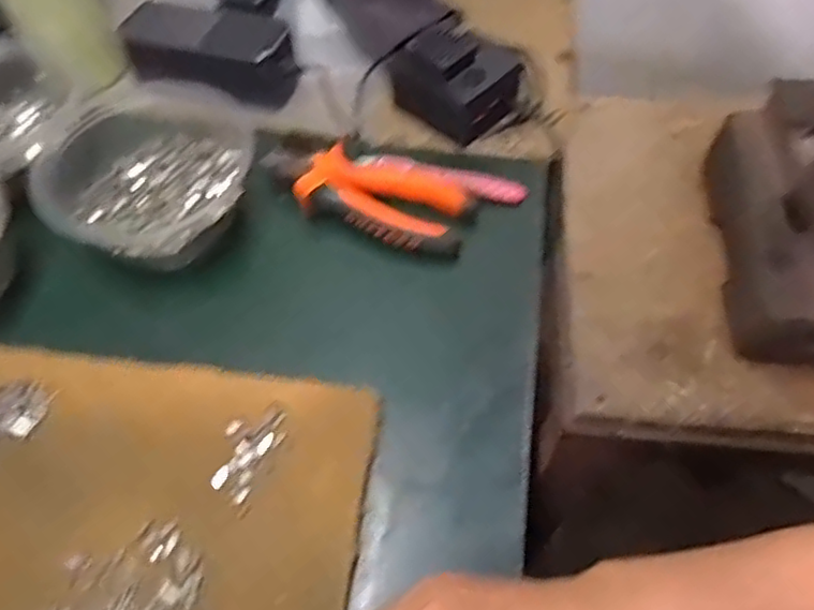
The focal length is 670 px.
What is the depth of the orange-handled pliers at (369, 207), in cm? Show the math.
Opposite edges: (262, 165), (453, 230)
Physical size across the line of sight ≈ 14.1 cm
Size in the image = √((453 − 262)² + (230 − 165)²) = 202 px
Distance from the camera = focal length × physical size ÷ size in the image = 670 × 14.1 ÷ 202 = 46.8 cm
